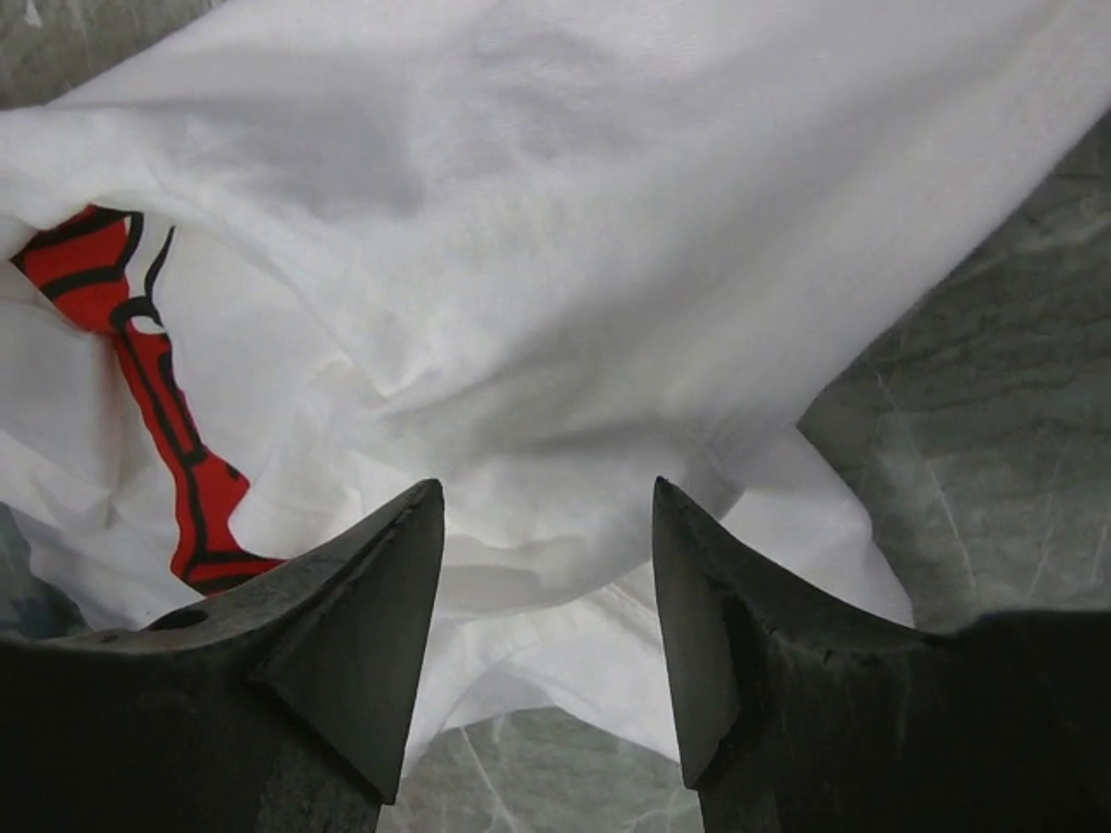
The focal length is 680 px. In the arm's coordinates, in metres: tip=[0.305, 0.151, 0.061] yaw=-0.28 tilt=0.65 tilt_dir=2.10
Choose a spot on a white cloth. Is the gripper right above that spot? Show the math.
White cloth: at (542, 255)
Where the gripper would land: (569, 476)
Gap right in the picture: about 0.003 m
Gap up in the picture: about 0.054 m
Picture right, in the arm's axes = (cos(yaw), sin(yaw)) = (cos(-0.28), sin(-0.28)) = (0.961, -0.276)
Picture up, in the arm's axes = (-sin(yaw), cos(yaw)) = (0.276, 0.961)
Move = gap right * picture right + gap up * picture up = 0.003 * (0.961, -0.276) + 0.054 * (0.276, 0.961) = (0.018, 0.051) m
New position = tip + move = (0.305, 0.151) + (0.018, 0.051) = (0.323, 0.202) m
Length of the move = sqrt(0.018^2 + 0.051^2) = 0.054 m
Lined up (within 0.02 m)? 0.054 >= 0.02, so no
